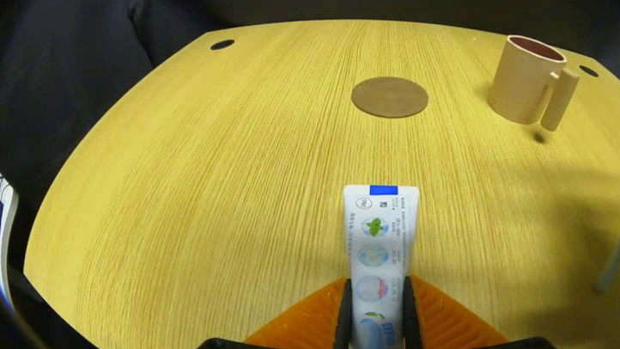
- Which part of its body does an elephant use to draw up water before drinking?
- An elephant uses its trunk to draw up water.
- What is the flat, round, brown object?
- It appears to be a coaster.
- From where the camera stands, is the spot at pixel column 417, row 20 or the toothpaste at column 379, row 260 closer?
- The toothpaste at column 379, row 260
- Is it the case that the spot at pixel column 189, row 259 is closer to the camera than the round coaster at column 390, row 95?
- Yep
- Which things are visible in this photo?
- The photo shows a wooden table, a mug, a flat brown disc, a white tube-like package and orange gripper fingers.
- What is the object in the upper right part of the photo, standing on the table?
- It is a mug with a handle.
